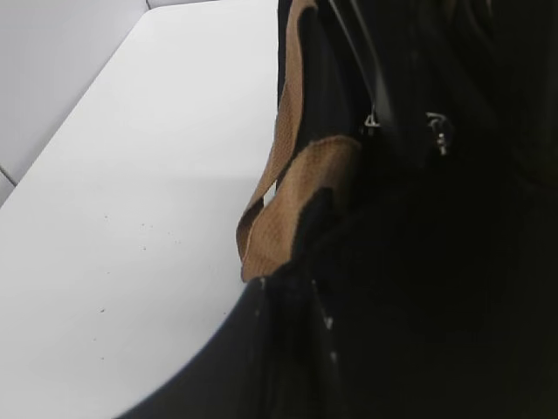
Is distance camera to the spot at pixel (58, 147) smaller than 80 cm?
Yes
Is distance camera to the spot at pixel (106, 117) smaller than 30 cm?
No
Is distance camera to the spot at pixel (223, 30) smaller than 140 cm?
Yes
Is distance camera to the spot at pixel (58, 113) smaller than 100 cm?
Yes
Is distance camera to the spot at pixel (188, 61) smaller than 20 cm?
No
